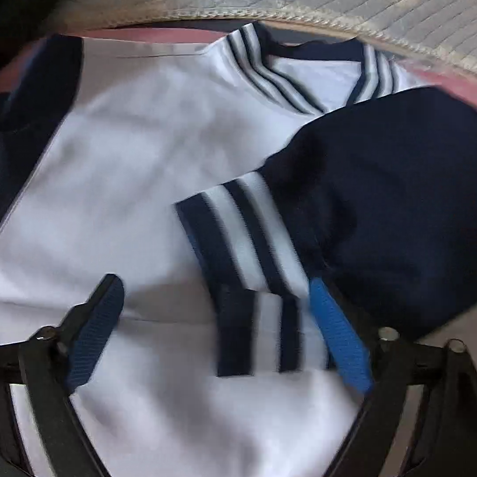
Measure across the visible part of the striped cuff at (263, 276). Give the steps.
True span ≈ 4.6 cm
Edges: (209, 292), (302, 266)
Span in the image = √((302 - 209)² + (292 - 266)²) = 97 px
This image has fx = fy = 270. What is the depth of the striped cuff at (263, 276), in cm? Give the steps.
Distance from the camera = focal length · true span / span in the image = 270 · 4.6 / 97 = 12.8 cm
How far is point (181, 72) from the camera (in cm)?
20.0
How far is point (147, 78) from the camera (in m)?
0.19
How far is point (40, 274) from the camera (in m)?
0.11
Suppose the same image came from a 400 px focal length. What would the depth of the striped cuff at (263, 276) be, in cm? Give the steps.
Distance from the camera = focal length · true span / span in the image = 400 · 4.6 / 97 = 19.0 cm
